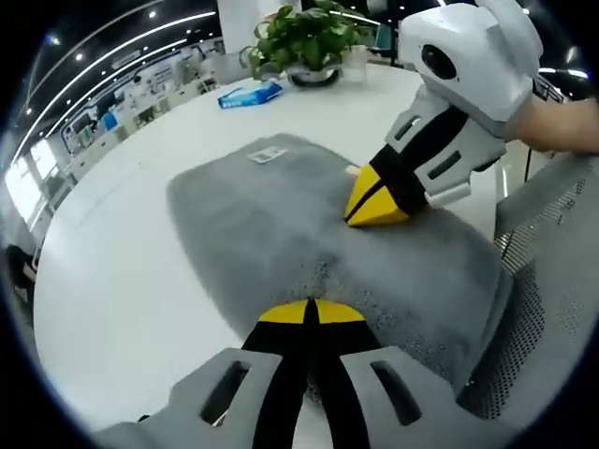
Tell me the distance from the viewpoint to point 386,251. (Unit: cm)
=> Looks like 14.4 cm.
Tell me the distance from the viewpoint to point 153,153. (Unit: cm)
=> Looks like 35.0 cm.
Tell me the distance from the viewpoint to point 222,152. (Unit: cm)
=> Looks like 28.5 cm.
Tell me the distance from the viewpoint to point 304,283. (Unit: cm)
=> Looks like 13.4 cm.
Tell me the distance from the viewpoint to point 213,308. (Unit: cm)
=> Looks like 12.9 cm.
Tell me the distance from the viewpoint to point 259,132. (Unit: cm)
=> Looks like 32.0 cm.
